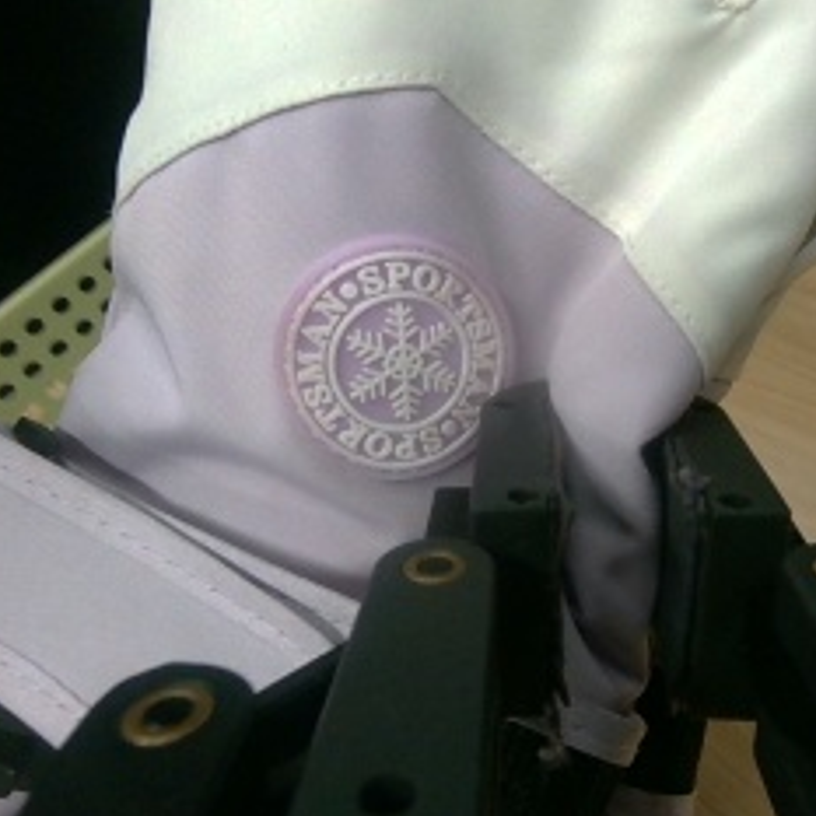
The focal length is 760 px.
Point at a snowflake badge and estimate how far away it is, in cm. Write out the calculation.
Location: (397, 362)
Edge pixels: (298, 308), (486, 402)
Size in the image = sqrt((486 - 298)^2 + (402 - 308)^2) = 210 px
Physical size ≈ 2.4 cm
Depth = focal length * physical size / size in the image = 760 * 2.4 / 210 = 8.7 cm
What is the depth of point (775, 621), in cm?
7.4
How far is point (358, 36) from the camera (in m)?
0.08
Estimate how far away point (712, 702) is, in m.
0.08
